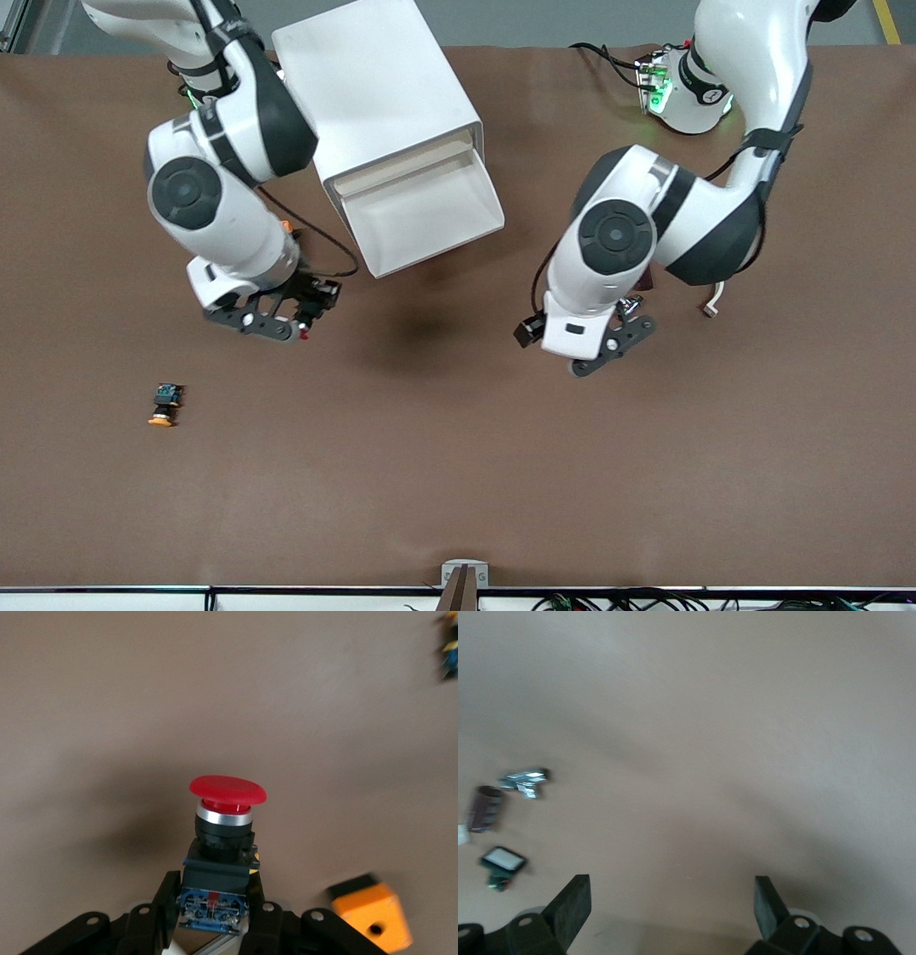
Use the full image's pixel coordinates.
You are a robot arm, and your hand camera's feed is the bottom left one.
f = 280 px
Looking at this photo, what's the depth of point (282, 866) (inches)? 16 inches.
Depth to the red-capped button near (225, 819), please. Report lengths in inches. 5 inches.
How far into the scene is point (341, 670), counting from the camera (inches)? 14 inches.
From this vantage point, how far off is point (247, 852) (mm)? 141 millimeters.
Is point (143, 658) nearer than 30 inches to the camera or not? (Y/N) Y.
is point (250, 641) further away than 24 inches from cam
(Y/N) N.
